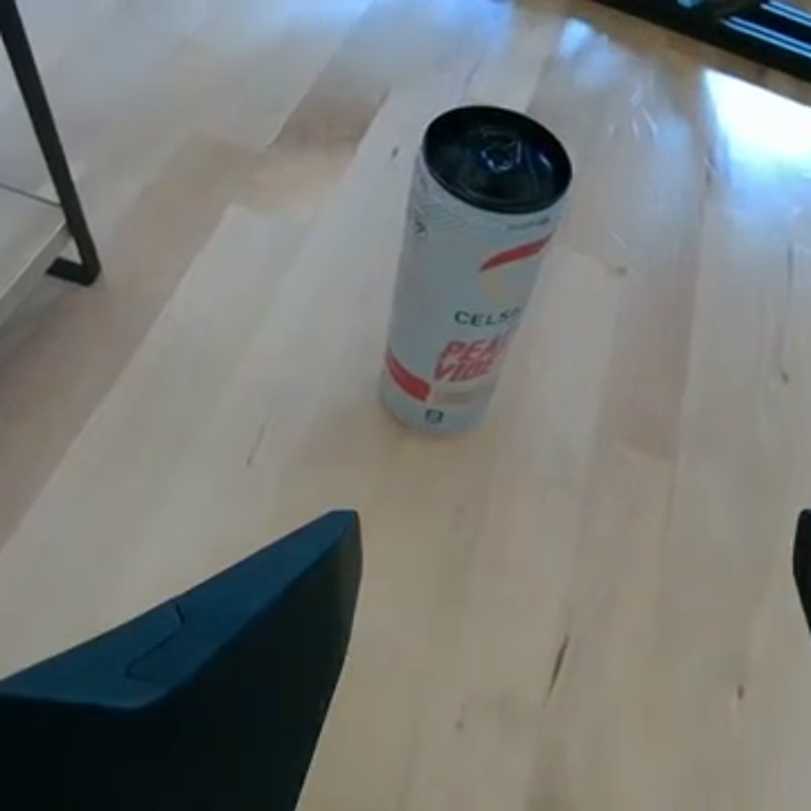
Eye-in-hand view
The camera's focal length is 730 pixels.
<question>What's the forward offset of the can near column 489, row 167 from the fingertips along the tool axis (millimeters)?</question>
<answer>around 173 mm</answer>
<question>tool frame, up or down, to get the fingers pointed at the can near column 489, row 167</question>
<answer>up</answer>
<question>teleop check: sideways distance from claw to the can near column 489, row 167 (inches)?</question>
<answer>0.6 in to the left</answer>
